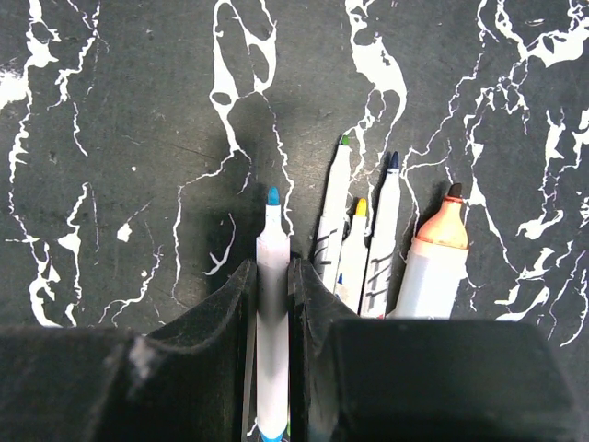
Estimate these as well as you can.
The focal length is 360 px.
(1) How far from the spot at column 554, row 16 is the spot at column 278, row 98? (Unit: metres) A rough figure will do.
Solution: Roughly 0.12 metres.
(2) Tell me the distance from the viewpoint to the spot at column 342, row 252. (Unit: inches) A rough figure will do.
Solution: Its depth is about 6 inches.
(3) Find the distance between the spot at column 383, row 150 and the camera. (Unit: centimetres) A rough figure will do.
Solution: The spot at column 383, row 150 sits about 15 centimetres away.
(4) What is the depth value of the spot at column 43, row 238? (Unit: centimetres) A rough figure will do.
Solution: About 14 centimetres from the camera.
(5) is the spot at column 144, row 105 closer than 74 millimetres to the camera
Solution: no
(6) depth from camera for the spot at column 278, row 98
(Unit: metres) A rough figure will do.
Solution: 0.14 metres or so.
